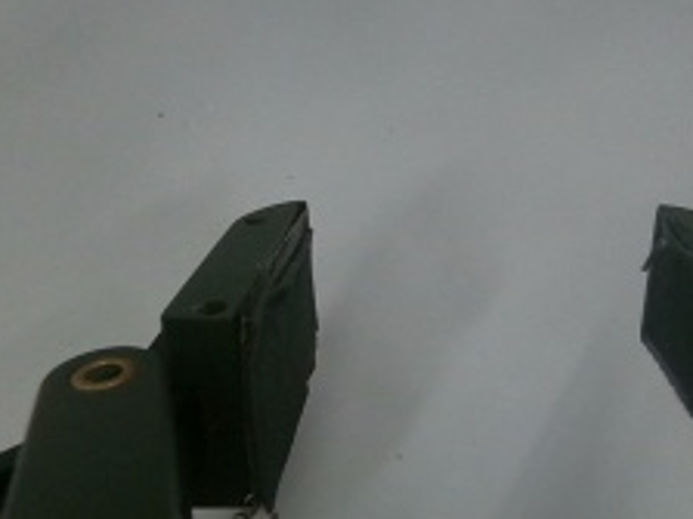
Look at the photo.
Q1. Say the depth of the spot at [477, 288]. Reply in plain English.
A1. About 0.145 m from the camera.

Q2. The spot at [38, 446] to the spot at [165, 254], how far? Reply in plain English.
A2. Estimated: 0.074 m.

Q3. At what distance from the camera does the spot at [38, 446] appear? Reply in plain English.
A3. I'd estimate 0.067 m.

